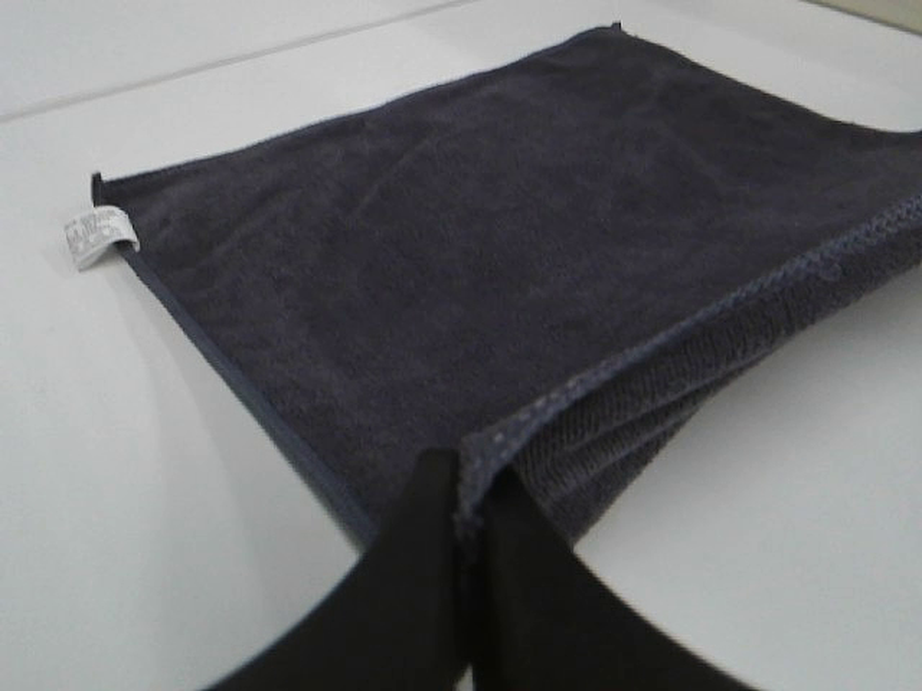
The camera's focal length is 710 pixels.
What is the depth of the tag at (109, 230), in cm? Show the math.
Actual span ≈ 2.6 cm
Endpoints: (69, 245), (131, 223)
Span in pixels = √((131 - 69)² + (245 - 223)²) = 66 px
Distance from the camera = focal length · actual span / span in pixels = 710 · 2.6 / 66 = 28.0 cm
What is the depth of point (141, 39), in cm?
46.1
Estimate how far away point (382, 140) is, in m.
0.366
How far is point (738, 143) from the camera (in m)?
0.358
